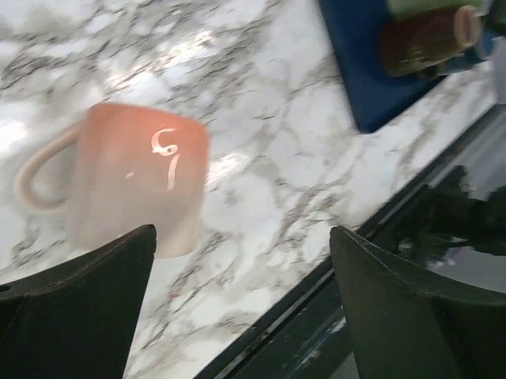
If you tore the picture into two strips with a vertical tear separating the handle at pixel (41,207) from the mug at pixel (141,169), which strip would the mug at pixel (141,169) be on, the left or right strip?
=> right
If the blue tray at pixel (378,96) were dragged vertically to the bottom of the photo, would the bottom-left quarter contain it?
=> no
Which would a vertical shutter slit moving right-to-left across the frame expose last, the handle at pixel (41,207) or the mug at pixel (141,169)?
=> the handle
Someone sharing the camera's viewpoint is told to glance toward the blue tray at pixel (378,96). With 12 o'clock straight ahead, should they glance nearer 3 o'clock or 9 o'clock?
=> 3 o'clock
